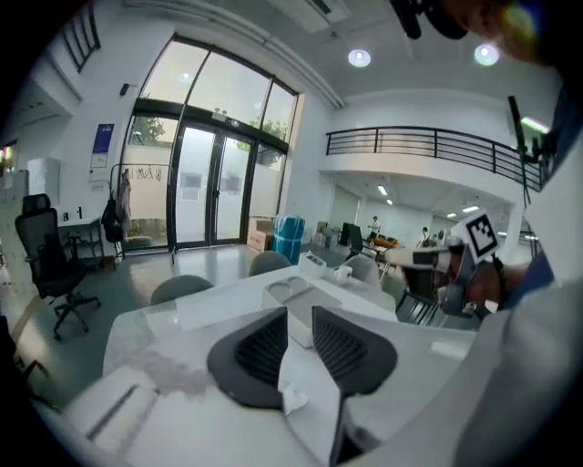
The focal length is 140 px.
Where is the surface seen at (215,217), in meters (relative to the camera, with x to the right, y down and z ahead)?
(-1.634, -0.415, 2.538)

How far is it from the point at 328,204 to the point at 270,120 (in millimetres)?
3072

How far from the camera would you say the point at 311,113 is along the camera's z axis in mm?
2912

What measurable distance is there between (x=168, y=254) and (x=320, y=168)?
4.176m

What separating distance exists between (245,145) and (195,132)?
1.026m

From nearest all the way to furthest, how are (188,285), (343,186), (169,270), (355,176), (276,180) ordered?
1. (188,285)
2. (169,270)
3. (276,180)
4. (355,176)
5. (343,186)

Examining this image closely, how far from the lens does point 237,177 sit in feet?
8.567

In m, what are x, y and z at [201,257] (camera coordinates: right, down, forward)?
(-1.665, 0.348, 2.140)

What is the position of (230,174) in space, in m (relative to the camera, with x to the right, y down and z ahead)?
(-1.326, -1.290, 2.501)

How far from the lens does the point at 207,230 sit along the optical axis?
2.486 metres

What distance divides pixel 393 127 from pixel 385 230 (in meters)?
4.567

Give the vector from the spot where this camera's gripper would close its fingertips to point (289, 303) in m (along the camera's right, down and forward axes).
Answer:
(-0.031, 0.166, 0.325)

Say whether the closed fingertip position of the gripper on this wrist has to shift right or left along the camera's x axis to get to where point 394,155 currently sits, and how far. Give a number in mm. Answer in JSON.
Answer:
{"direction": "right", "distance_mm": 2162}

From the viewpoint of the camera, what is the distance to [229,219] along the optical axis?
108.78 inches

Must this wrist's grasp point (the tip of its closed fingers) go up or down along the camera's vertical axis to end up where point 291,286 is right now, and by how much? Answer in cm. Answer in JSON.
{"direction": "down", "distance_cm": 13.9}

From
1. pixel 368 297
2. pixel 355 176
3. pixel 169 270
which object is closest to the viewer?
pixel 368 297

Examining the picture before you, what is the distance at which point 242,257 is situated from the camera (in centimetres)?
251.3

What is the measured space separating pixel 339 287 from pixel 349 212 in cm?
581.9

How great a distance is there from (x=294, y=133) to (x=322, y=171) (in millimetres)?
1390

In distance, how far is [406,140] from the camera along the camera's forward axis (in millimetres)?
2226

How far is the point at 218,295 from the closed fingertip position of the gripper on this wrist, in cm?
54.6

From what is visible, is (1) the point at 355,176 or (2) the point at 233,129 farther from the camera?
(1) the point at 355,176

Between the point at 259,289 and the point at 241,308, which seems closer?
the point at 241,308

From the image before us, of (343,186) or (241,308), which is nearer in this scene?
(241,308)

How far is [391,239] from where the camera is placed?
5.557 meters

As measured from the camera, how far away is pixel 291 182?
3.294 meters

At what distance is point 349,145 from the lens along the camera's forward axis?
3189 millimetres
